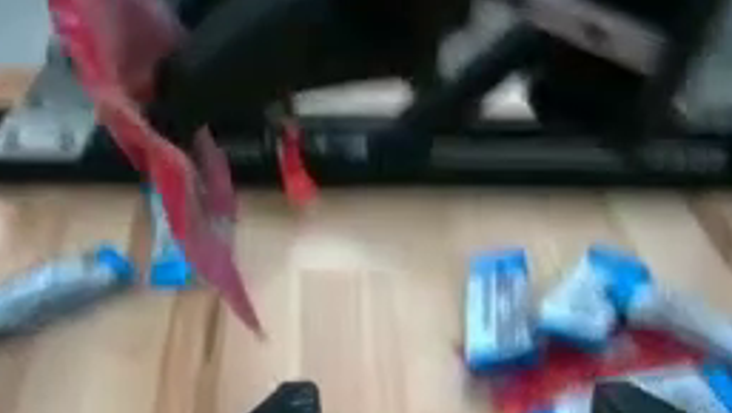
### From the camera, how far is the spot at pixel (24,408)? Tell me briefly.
Approximately 0.358 m.

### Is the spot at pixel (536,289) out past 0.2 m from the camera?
Yes

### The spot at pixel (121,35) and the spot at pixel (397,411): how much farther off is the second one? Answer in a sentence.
Depth difference is 0.181 m.

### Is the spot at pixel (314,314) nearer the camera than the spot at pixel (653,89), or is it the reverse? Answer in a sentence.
That would be the spot at pixel (653,89).

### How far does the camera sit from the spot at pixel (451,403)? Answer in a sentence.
It's 0.371 m away.

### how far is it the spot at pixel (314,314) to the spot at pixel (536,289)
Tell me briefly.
Close to 0.110 m.

